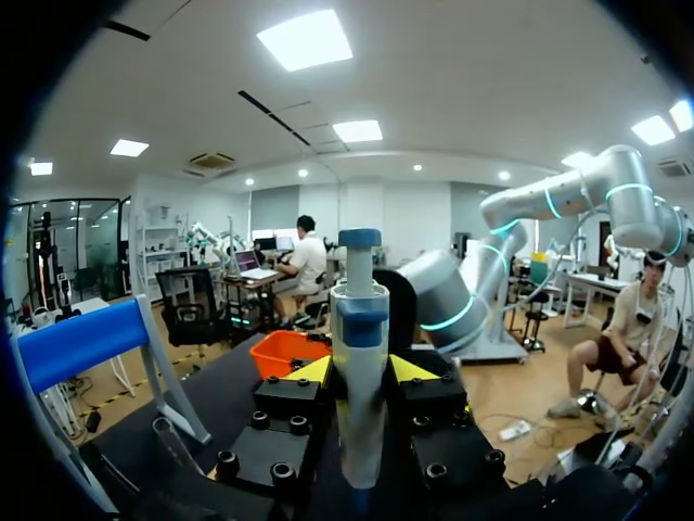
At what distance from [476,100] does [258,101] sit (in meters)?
2.344

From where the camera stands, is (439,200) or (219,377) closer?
(219,377)

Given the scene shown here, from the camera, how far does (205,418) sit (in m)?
0.322

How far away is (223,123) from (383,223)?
3933 mm

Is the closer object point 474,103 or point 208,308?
point 208,308

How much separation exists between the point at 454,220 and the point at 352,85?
4.025m

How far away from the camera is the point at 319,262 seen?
8.441 feet

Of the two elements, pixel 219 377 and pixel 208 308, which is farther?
pixel 208 308

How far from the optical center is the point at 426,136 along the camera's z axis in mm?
2847

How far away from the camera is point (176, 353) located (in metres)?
1.742

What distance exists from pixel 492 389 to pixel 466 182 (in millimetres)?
4776

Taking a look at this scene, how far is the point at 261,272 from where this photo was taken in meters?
2.236

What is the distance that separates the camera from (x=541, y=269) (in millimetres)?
1878

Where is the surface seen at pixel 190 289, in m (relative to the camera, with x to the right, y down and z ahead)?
(-1.122, 0.120, 1.241)

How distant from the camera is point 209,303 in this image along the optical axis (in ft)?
4.325

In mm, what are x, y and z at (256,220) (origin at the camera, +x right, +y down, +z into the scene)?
(-2837, -1405, 5887)

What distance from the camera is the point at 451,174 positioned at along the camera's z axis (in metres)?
4.265

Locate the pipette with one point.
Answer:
(360,326)
